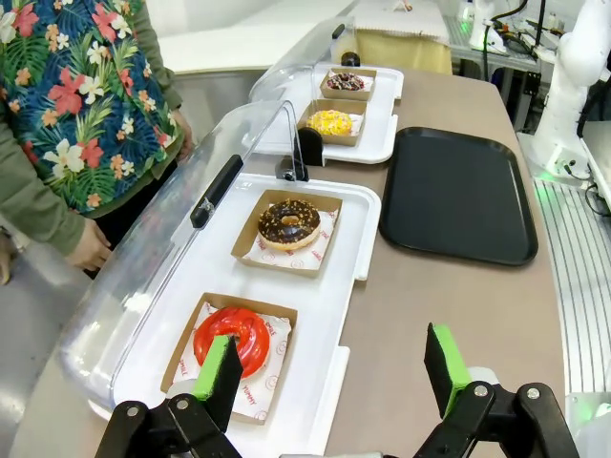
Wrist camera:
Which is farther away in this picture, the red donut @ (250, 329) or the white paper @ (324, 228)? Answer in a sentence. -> Of the two, the red donut @ (250, 329) and the white paper @ (324, 228), the farther is the white paper.
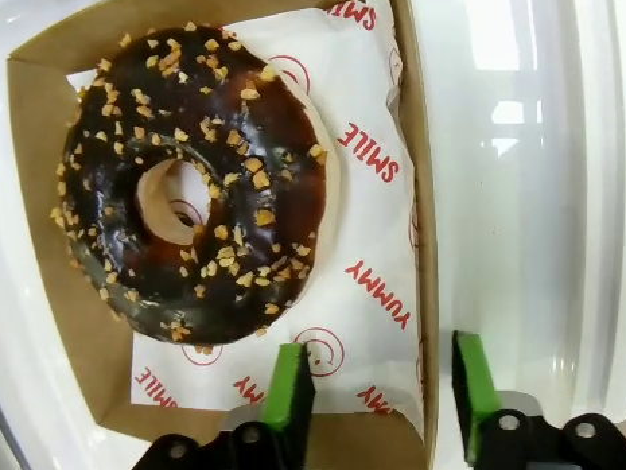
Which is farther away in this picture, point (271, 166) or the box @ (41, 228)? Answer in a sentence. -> Of the two, point (271, 166) and the box @ (41, 228), the farther is the box @ (41, 228).
